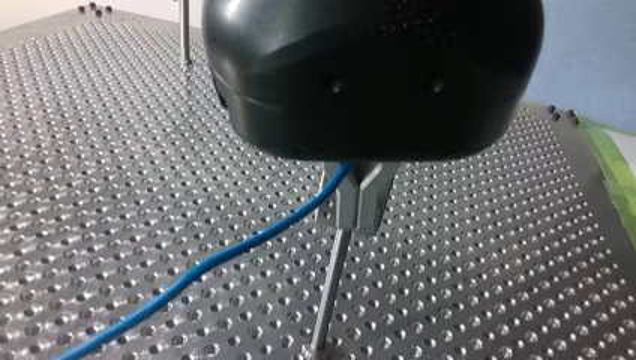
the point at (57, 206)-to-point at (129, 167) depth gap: 5.5 centimetres
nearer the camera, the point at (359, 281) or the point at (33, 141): the point at (359, 281)
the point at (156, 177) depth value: 40.2 centimetres
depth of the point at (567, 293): 36.7 centimetres
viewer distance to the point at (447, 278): 35.6 centimetres
